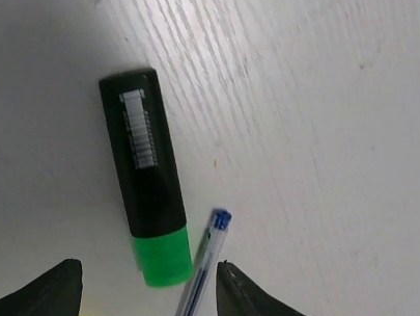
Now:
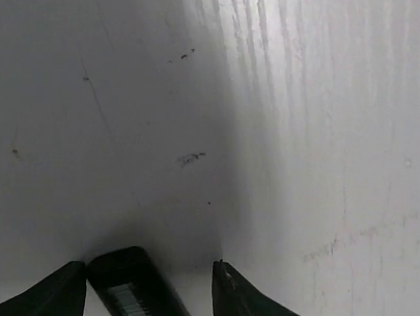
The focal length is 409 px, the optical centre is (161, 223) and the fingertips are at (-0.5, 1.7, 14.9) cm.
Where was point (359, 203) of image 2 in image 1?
[253, 16]
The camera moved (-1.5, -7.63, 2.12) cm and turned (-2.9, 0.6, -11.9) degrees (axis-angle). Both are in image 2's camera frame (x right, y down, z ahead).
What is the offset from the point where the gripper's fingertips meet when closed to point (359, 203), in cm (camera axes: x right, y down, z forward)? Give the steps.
In image 1: (253, 16)
Lens distortion: small
With the camera's turn undone = (253, 16) rotated by (2.9, -0.6, 11.9) degrees = (295, 14)
Shift in y = 14 - 203 = -189 px
Pixels from centre = 14 - 223 = -209 px
Depth = (focal length * move down - pixels from centre * move ahead) / shift = (409 * (-7.63) - (-209) * 2.12) / (-189) = (-3120.67 - (-443.08)) / (-189) = -2677.59 / (-189) = 14.2 cm
Right of the camera = (x - centre x) * depth / focal length = (359 - 161) * 14.2 / 409 = 6.9 cm
Down from the camera = (y - centre y) * depth / focal length = (203 - 223) * 14.2 / 409 = -0.7 cm
From the fingertips = (right, down, depth) - fingertips = (6.9, -0.7, 14.2) - (-0.5, 1.7, 14.9) = (7.4, -2.4, -0.7) cm
Between the fingers? no
